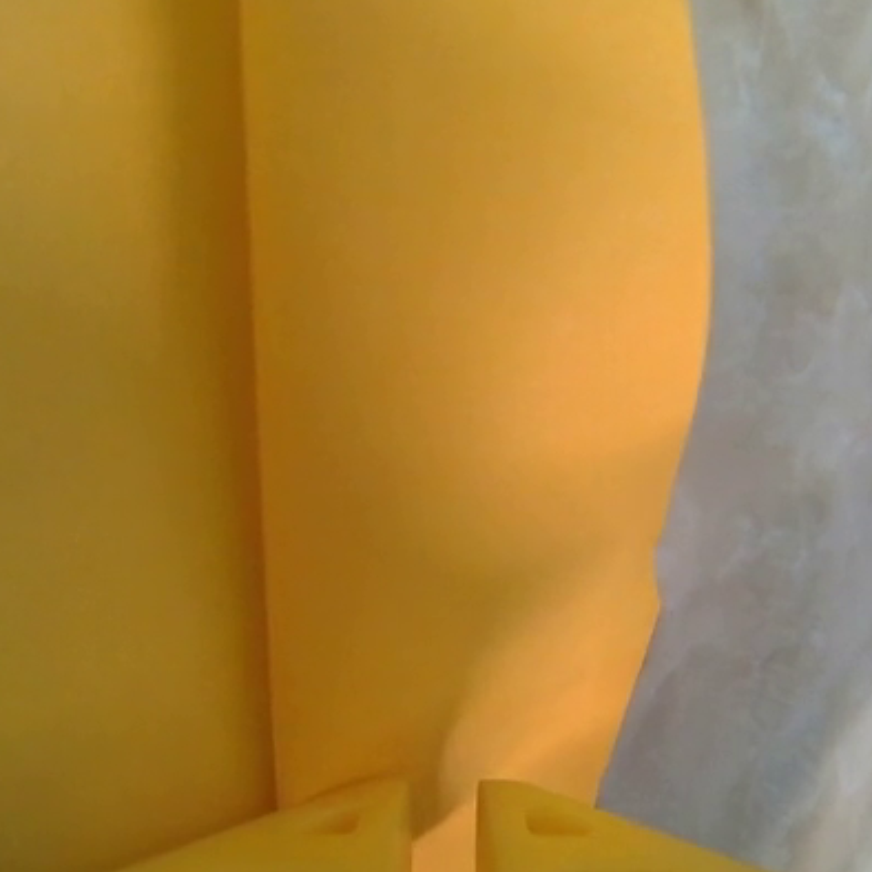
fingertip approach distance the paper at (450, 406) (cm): 1.8
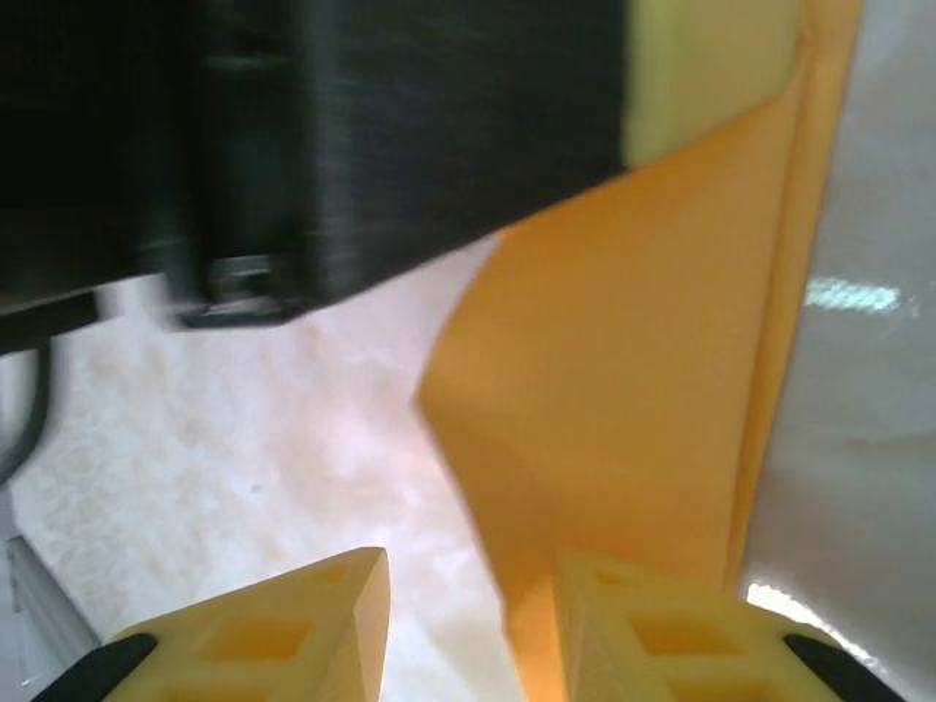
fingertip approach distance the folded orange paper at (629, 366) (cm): 2.6
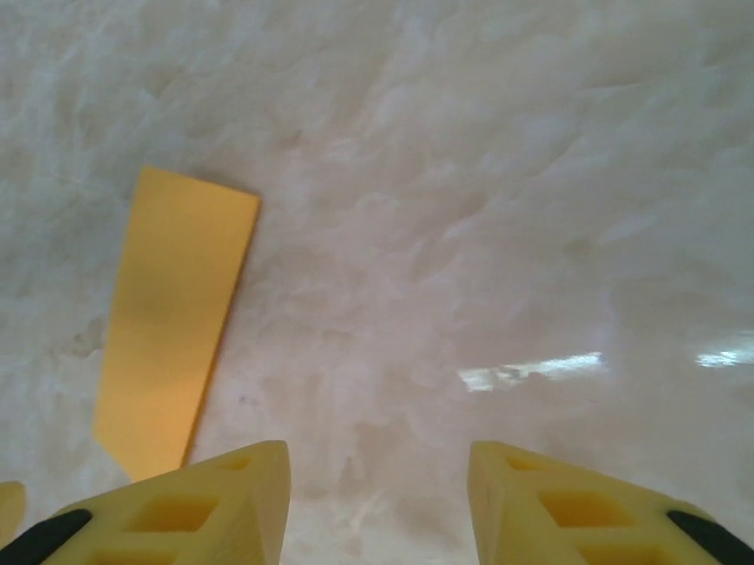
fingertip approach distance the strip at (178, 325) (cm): 17.7
